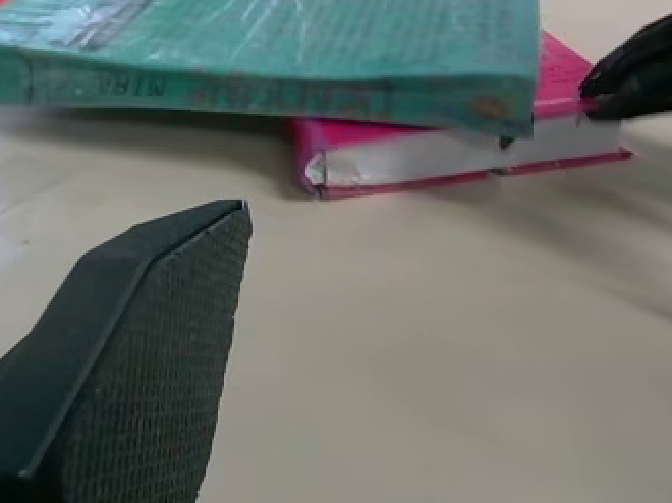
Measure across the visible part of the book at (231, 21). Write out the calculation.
Actual span ≈ 23.8 cm
Edge pixels: (0, 7), (539, 41)
Span in pixels = sqrt((539 - 0)^2 + (41 - 7)^2) = 540 px
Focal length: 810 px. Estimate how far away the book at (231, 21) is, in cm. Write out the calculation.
Depth = focal length * actual span / span in pixels = 810 * 23.8 / 540 = 35.7 cm
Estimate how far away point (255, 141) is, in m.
0.354
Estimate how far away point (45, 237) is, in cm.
27.4
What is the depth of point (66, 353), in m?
0.064
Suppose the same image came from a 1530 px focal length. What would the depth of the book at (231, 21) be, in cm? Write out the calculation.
Depth = focal length * actual span / span in pixels = 1530 * 23.8 / 540 = 67.4 cm
